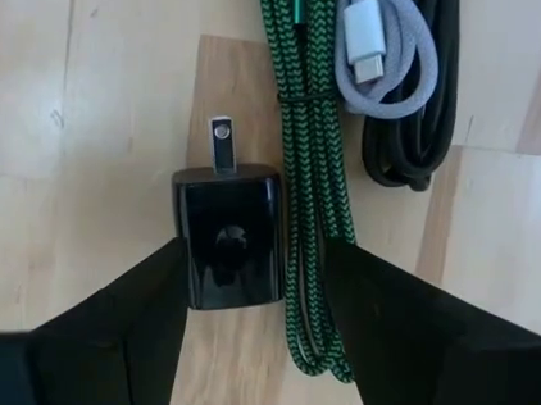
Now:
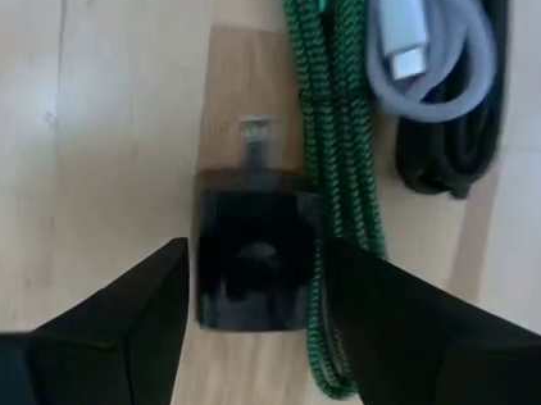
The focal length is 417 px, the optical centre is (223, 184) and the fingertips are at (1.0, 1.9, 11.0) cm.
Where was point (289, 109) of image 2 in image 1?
[269, 110]
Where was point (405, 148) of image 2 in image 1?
[369, 143]
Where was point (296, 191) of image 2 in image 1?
[265, 179]
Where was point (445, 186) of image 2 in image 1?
[406, 179]
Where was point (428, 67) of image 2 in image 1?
[386, 71]
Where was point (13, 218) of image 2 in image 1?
[21, 207]
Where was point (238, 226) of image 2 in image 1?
[212, 213]
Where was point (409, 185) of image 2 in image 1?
[375, 178]
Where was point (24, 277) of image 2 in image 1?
[30, 261]
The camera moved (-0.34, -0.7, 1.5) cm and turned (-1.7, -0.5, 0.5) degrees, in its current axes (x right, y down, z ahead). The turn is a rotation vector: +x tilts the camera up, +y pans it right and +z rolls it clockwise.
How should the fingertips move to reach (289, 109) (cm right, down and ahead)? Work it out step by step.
Match in image 1: (269, 110)
Lens distortion: small
Without the rotation = (269, 110) rotated by (1.7, 0.5, -0.5) degrees = (272, 97)
Parallax in x = 272 - 289 = -17 px
Pixels from centre = 272 - 223 = 49 px
Depth = (focal length * move right - pixels from centre * move ahead) / parallax = (417 * (-0.34) - 49 * 1.5) / (-17) = (-141.78 - 73.5) / (-17) = -215.28 / (-17) = 12.7 cm
Right of the camera = (x - centre x) * depth / focal length = (289 - 223) * 12.7 / 417 = 2.0 cm
Down from the camera = (y - centre y) * depth / focal length = (109 - 184) * 12.7 / 417 = -2.3 cm
From the fingertips = (right, down, depth) - fingertips = (2.0, -2.3, 12.7) - (1.0, 1.9, 11.0) = (1.0, -4.2, 1.7) cm
Would the fingertips close on that exact spot? no
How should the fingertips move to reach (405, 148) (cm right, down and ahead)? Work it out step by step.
Match in image 1: (369, 143)
Lens distortion: small
Without the rotation = (369, 143) rotated by (1.7, 0.5, -0.5) degrees = (373, 129)
Parallax in x = 373 - 405 = -32 px
Pixels from centre = 373 - 223 = 150 px
Depth = (focal length * move right - pixels from centre * move ahead) / parallax = (417 * (-0.34) - 150 * 1.5) / (-32) = (-141.78 - 225) / (-32) = -366.78 / (-32) = 11.5 cm
Right of the camera = (x - centre x) * depth / focal length = (405 - 223) * 11.5 / 417 = 5.0 cm
Down from the camera = (y - centre y) * depth / focal length = (148 - 184) * 11.5 / 417 = -1.0 cm
From the fingertips = (right, down, depth) - fingertips = (5.0, -1.0, 11.5) - (1.0, 1.9, 11.0) = (4.0, -2.9, 0.5) cm
Would the fingertips close on that exact spot? no
